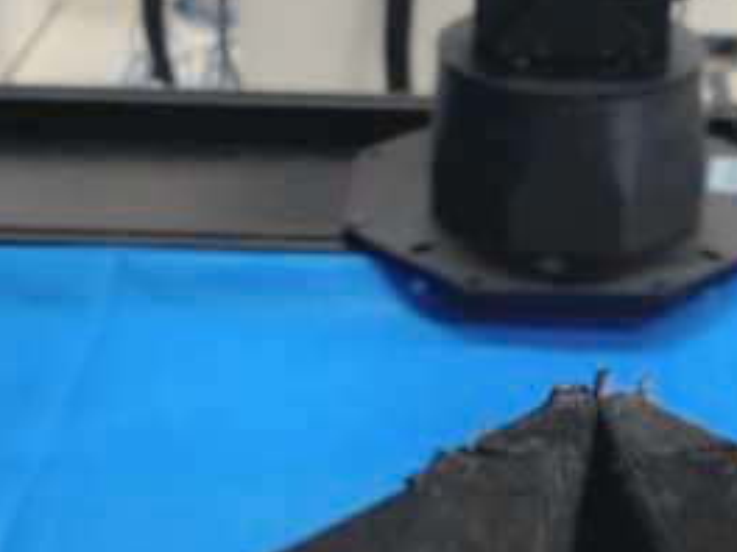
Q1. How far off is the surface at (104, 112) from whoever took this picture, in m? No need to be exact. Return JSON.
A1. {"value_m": 0.85}

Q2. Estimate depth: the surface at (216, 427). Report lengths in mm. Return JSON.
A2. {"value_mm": 616}

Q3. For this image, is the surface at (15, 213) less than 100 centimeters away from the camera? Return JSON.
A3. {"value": true}

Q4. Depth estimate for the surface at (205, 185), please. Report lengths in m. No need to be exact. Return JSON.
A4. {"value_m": 0.80}

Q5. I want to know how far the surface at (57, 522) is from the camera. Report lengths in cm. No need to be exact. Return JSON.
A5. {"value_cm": 57}

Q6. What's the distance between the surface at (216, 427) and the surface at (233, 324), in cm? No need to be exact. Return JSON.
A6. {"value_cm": 7}

